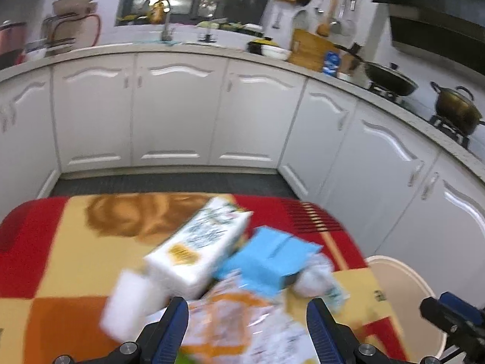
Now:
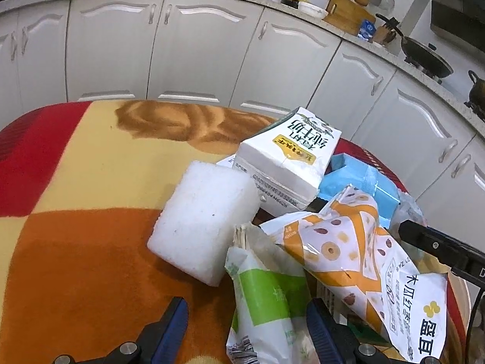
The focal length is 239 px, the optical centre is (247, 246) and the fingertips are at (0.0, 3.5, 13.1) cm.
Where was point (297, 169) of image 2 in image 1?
[181, 272]
